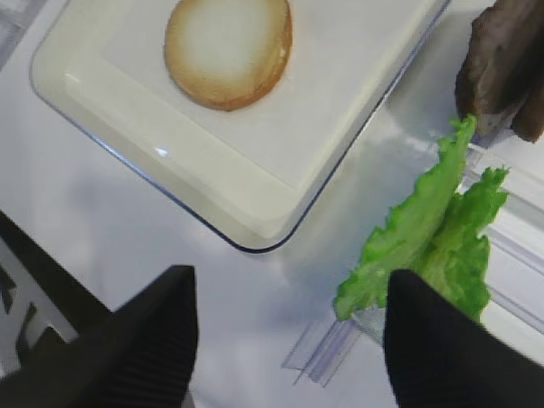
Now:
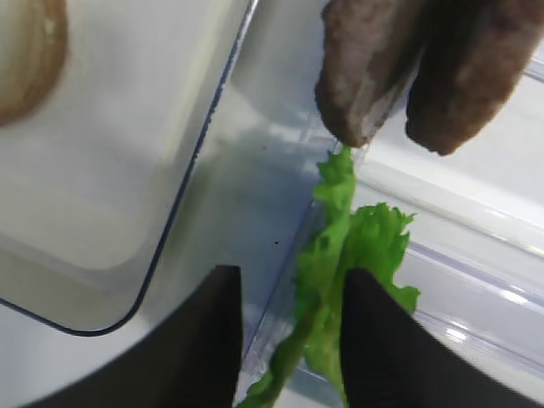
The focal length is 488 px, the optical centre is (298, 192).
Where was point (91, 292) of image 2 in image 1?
[252, 233]
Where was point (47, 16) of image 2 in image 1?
[282, 47]
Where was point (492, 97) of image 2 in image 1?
out of view
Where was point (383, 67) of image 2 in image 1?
[502, 64]
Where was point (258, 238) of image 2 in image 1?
[382, 215]
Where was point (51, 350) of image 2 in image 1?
[209, 274]
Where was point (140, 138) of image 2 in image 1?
[315, 132]
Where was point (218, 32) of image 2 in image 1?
[385, 72]
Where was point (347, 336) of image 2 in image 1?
on the gripper
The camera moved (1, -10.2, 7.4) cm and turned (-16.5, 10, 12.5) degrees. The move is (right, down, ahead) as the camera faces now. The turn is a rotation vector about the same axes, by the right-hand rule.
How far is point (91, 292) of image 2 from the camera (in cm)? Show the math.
In image 1: (252, 233)
Lens distortion: small
Corrected for the turn = (252, 233) rotated by (16.5, -10, -12.5) degrees = (157, 110)
Shift in y = 110 - 292 = -182 px
Pixels from centre = 110 - 192 = -82 px
Depth = (focal length * move down - pixels from centre * move ahead) / shift = (488 * (-10.2) - (-82) * 7.4) / (-182) = (-4977.6 - (-606.8)) / (-182) = -4370.8 / (-182) = 24.0 cm
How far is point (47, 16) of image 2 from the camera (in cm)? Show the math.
In image 1: (282, 47)
Lens distortion: small
Corrected for the turn = (282, 47) rotated by (16.5, -10, -12.5) degrees = (133, -113)
Shift in y = -113 - 16 = -129 px
Pixels from centre = -113 - 192 = -305 px
Depth = (focal length * move down - pixels from centre * move ahead) / shift = (488 * (-10.2) - (-305) * 7.4) / (-129) = (-4977.6 - (-2257)) / (-129) = -2720.6 / (-129) = 21.1 cm
